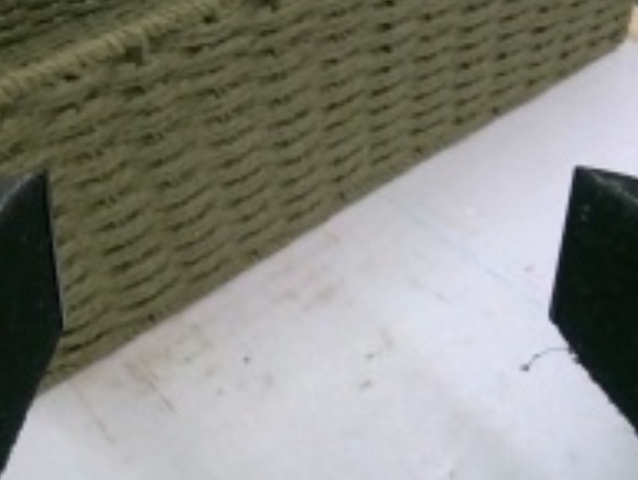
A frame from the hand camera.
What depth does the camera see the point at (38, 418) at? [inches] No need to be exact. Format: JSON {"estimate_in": 10}
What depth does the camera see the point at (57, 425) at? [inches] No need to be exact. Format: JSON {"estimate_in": 10}
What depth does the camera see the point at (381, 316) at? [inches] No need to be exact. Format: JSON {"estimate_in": 11}
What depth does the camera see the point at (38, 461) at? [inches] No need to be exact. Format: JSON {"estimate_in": 9}
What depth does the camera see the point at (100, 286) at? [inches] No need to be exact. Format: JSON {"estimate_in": 10}
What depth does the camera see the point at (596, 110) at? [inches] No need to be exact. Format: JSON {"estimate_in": 15}
